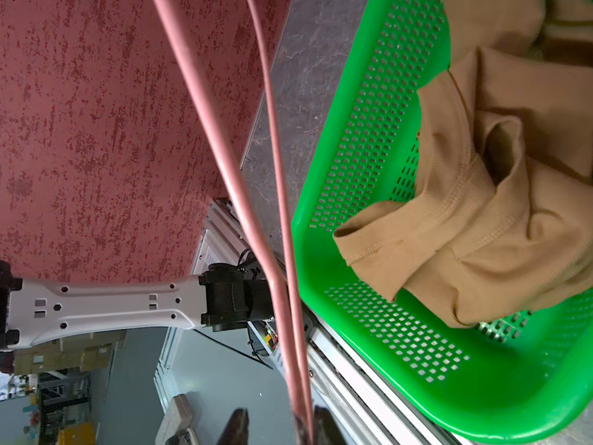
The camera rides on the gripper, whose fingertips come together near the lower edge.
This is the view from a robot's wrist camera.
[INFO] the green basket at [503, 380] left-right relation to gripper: right
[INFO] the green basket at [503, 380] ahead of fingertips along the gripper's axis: 0.106 m
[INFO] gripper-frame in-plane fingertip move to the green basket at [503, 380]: 0.176 m right, then 0.095 m down
